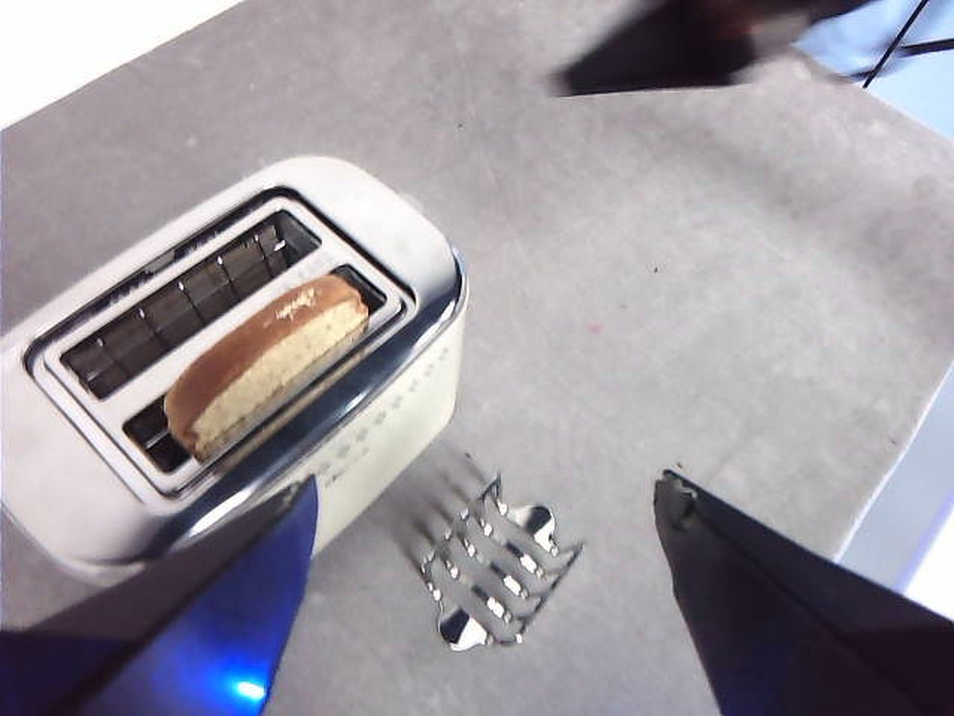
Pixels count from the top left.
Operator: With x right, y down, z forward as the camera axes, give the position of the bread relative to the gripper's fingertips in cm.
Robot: -10.8, -1.7, 15.5
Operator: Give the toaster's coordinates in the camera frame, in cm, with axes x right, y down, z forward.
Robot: -17.5, 5.9, 31.0
